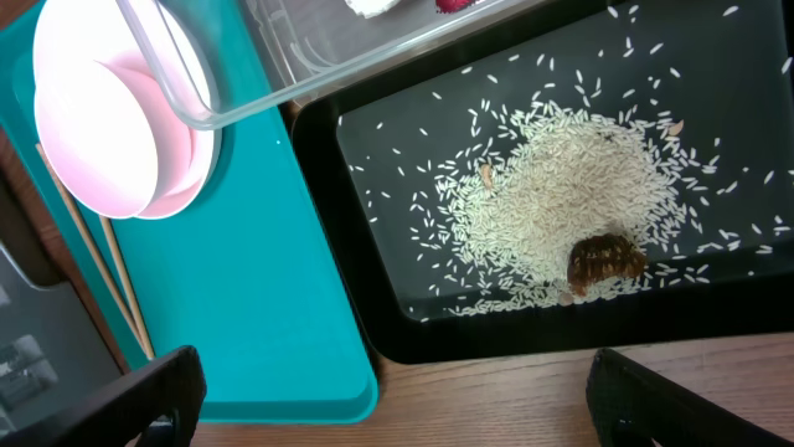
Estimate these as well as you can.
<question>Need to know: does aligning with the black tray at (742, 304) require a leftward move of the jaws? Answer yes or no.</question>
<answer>No.</answer>
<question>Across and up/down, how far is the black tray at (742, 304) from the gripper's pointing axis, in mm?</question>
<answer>right 191, down 61</answer>
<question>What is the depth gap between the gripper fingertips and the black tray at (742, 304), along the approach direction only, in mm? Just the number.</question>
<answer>110</answer>
